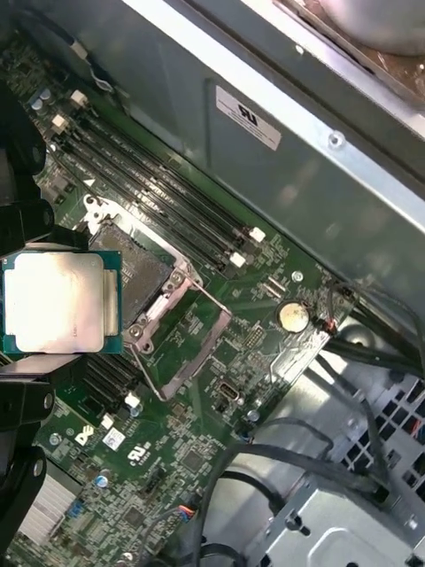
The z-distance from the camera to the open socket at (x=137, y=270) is 24.2 centimetres.
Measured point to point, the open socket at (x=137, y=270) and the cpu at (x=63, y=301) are 9.6 centimetres apart.
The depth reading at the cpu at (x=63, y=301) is 14.9 centimetres.
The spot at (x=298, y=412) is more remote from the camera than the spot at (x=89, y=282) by 10.9 centimetres.
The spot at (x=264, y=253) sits 24.4 centimetres from the camera.
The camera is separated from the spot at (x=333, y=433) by 25.8 centimetres.
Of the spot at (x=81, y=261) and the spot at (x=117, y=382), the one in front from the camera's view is the spot at (x=81, y=261).
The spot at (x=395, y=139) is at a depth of 9.1 centimetres.
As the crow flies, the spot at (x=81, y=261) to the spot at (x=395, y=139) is 12.1 centimetres.
